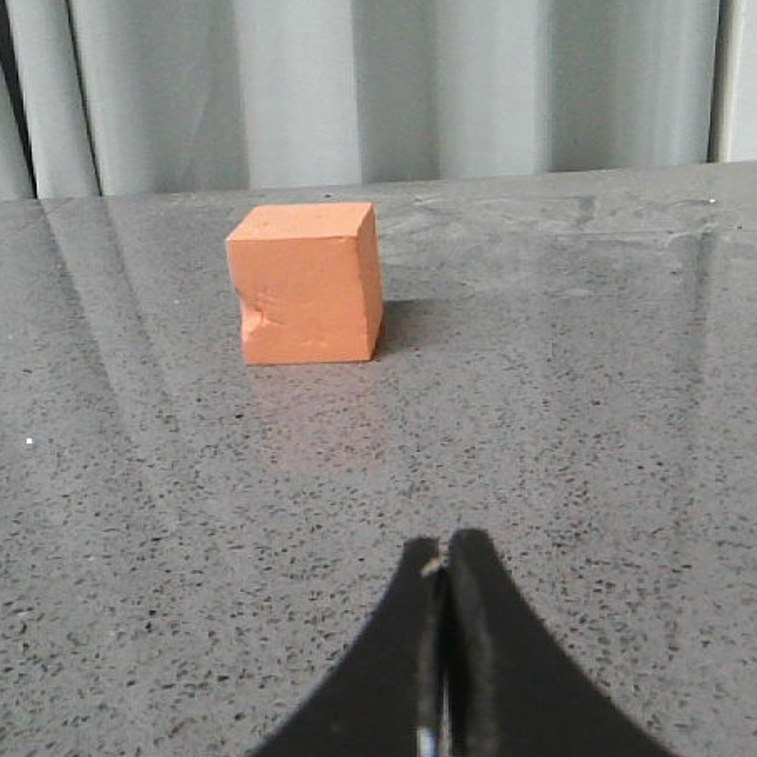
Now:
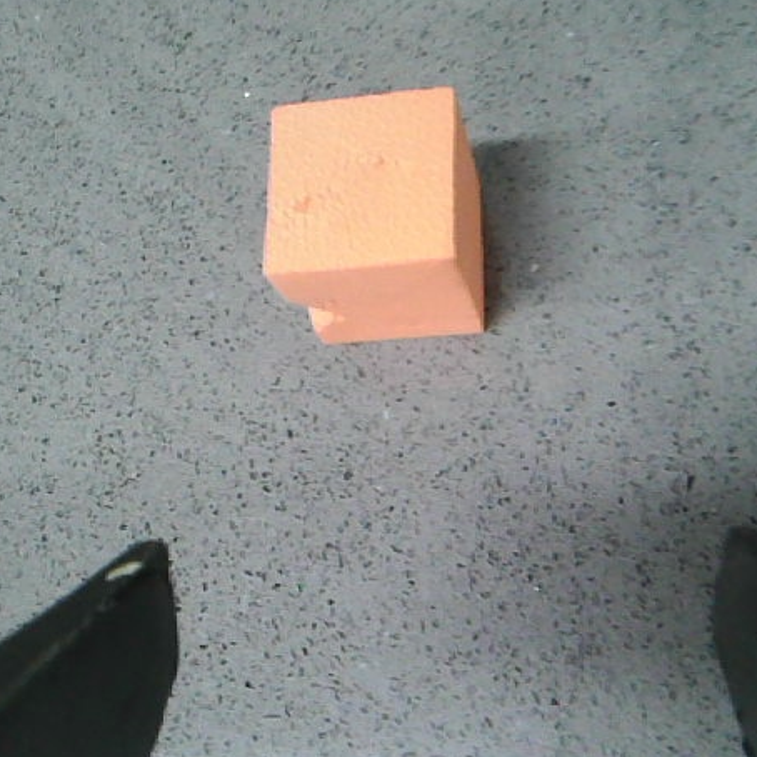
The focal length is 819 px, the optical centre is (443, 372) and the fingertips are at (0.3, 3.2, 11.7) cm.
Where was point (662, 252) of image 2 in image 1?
[505, 334]
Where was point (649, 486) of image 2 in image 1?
[482, 417]
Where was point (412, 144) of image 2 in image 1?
[340, 212]
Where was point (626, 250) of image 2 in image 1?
[479, 334]
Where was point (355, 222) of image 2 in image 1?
[294, 228]
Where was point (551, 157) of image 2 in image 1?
[435, 305]
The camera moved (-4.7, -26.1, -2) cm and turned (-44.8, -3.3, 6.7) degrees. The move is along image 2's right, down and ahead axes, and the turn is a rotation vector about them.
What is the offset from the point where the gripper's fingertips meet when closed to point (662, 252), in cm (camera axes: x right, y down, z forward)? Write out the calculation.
Match in image 1: (505, 334)
Lens distortion: small
Without the rotation = (505, 334) rotated by (44.8, 3.3, -6.7) degrees = (538, -540)
Shift in y = -540 - 252 = -792 px
Pixels from centre = -540 - 372 = -912 px
Depth = (focal length · move down - pixels from centre · move ahead) / shift = (819 · (-26.1) - (-912) · (-2)) / (-792) = (-21375.9 - 1824) / (-792) = -23199.9 / (-792) = 29.3 cm
Right of the camera = (x - centre x) · depth / focal length = (662 - 443) · 29.3 / 819 = 7.8 cm
Down from the camera = (y - centre y) · depth / focal length = (252 - 372) · 29.3 / 819 = -4.3 cm
Offset = (right, down, depth) - fingertips = (7.8, -4.3, 29.3) - (0.3, 3.2, 11.7) = (7.5, -7.5, 17.6) cm
Would closing now pinch that exact spot? no
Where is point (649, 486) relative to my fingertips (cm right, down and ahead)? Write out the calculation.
Match in image 1: (482, 417)
Lens distortion: small
Without the rotation = (482, 417) rotated by (44.8, 3.3, -6.7) degrees = (512, -368)
Shift in y = -368 - 486 = -854 px
Pixels from centre = -368 - 372 = -740 px
Depth = (focal length · move down - pixels from centre · move ahead) / shift = (819 · (-26.1) - (-740) · (-2)) / (-854) = (-21375.9 - 1480) / (-854) = -22855.9 / (-854) = 26.8 cm
Right of the camera = (x - centre x) · depth / focal length = (649 - 443) · 26.8 / 819 = 6.7 cm
Down from the camera = (y - centre y) · depth / focal length = (486 - 372) · 26.8 / 819 = 3.7 cm
Offset = (right, down, depth) - fingertips = (6.7, 3.7, 26.8) - (0.3, 3.2, 11.7) = (6.4, 0.5, 15.1) cm
Would closing now pinch that exact spot? no
